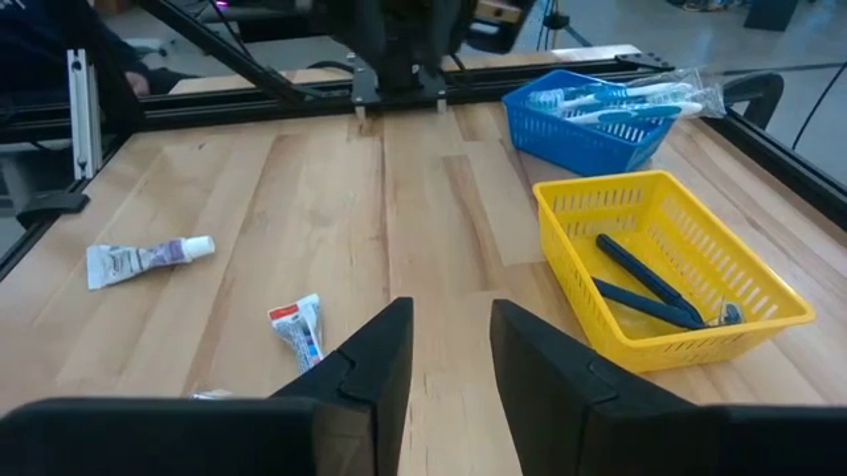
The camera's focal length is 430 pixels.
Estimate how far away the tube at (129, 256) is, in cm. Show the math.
Real span ≈ 9.3 cm
Edges: (87, 269), (201, 236)
Span in pixels = √((201 - 87)² + (269 - 236)²) = 119 px
Distance = focal length × real span / span in pixels = 430 × 9.3 / 119 = 33.6 cm
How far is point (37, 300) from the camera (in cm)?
34.2
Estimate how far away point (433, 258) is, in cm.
35.9
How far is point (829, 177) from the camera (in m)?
0.390
